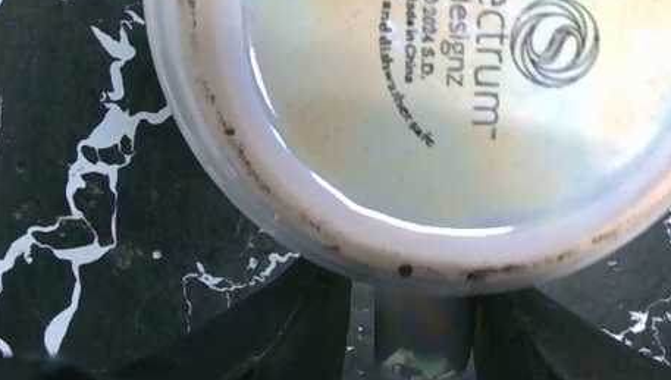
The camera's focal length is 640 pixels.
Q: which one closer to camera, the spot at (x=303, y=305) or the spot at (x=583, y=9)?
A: spot at (x=583, y=9)
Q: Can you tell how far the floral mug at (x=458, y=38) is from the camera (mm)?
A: 81
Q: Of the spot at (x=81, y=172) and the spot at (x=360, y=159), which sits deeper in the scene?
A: spot at (x=81, y=172)
